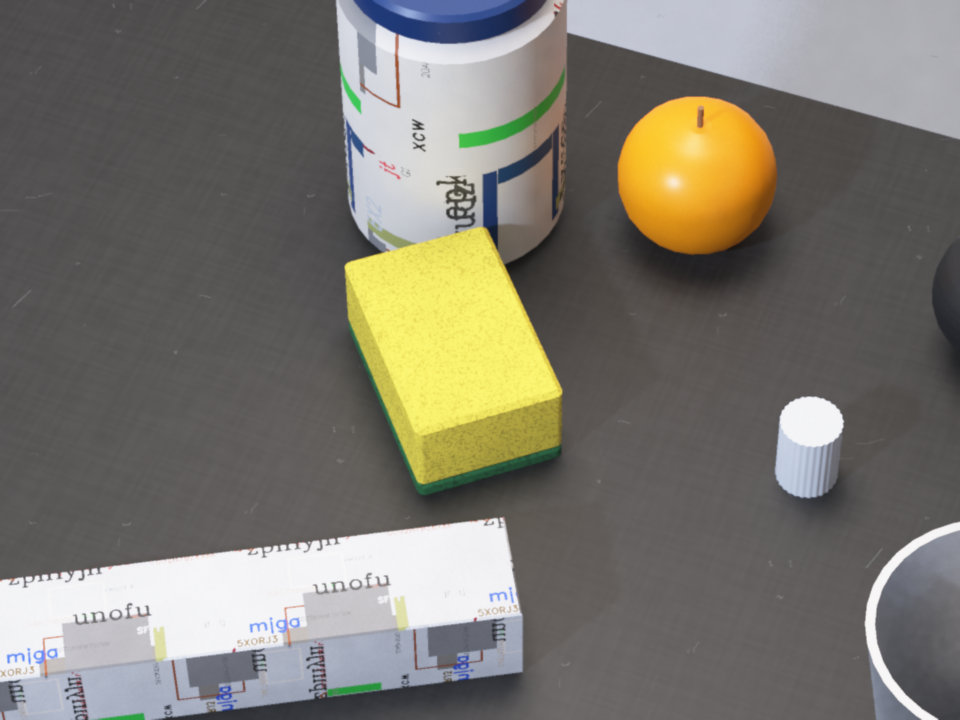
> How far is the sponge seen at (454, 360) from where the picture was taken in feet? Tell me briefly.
That's 4.2 feet.
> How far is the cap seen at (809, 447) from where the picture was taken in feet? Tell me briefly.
That's 4.2 feet.
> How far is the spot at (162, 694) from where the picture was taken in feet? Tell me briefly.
That's 4.0 feet.
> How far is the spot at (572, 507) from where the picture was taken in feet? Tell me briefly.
That's 4.2 feet.
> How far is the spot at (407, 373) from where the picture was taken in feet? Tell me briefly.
That's 4.2 feet.
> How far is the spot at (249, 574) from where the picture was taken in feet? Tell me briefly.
That's 4.0 feet.
